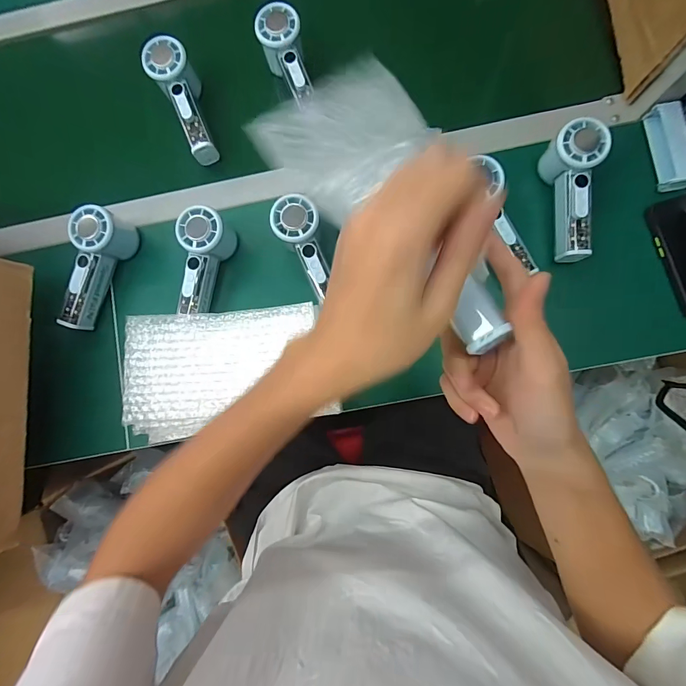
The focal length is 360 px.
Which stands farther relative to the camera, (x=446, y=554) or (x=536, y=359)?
(x=446, y=554)

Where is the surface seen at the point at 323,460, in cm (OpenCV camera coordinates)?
(-3.2, 18.8, 58.0)

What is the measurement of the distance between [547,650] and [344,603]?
0.474 ft

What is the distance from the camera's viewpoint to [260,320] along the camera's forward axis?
1.374 ft

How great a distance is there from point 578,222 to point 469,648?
16.89 inches

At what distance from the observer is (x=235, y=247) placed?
1.587 ft

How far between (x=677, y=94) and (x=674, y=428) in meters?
0.65

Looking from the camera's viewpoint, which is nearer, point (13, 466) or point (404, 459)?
point (13, 466)

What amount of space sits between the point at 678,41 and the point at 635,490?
78.6 cm

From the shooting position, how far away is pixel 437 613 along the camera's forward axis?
10.75 inches

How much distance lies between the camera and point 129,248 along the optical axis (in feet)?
1.61

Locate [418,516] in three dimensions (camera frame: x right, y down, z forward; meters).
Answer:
(0.087, 0.198, 0.412)

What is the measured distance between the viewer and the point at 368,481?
0.49 metres

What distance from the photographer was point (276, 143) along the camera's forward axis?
285mm

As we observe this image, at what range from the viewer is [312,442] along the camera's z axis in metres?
0.58

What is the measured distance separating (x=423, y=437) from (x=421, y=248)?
45.1 centimetres

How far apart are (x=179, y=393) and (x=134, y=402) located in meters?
0.04

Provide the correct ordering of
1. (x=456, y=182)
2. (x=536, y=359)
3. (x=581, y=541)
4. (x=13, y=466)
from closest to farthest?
(x=456, y=182) → (x=536, y=359) → (x=581, y=541) → (x=13, y=466)

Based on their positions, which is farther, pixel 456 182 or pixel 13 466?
pixel 13 466

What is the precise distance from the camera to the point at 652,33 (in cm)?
41.6

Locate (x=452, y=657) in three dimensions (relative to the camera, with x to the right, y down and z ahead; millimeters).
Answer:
(69, 199, 229)

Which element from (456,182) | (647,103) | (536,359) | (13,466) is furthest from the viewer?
(647,103)

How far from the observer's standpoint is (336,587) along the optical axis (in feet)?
1.03
